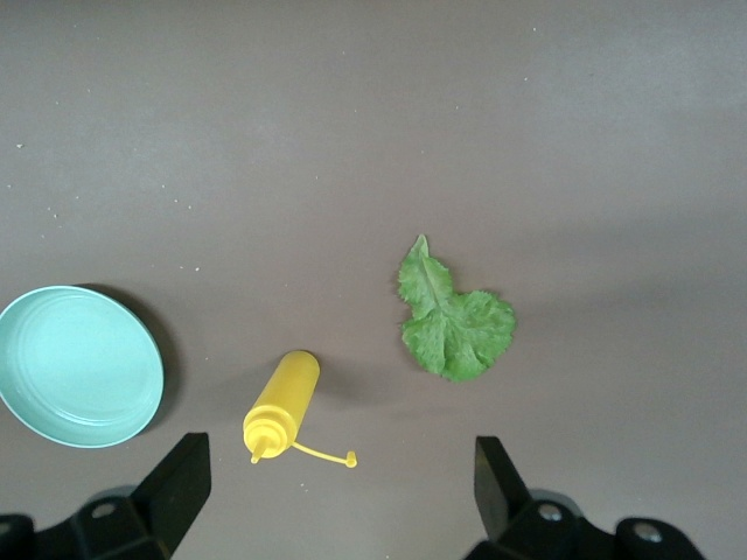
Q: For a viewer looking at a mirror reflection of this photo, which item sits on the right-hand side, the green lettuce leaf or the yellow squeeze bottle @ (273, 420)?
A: the yellow squeeze bottle
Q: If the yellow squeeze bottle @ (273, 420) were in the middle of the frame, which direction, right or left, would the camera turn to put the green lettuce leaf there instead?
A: right
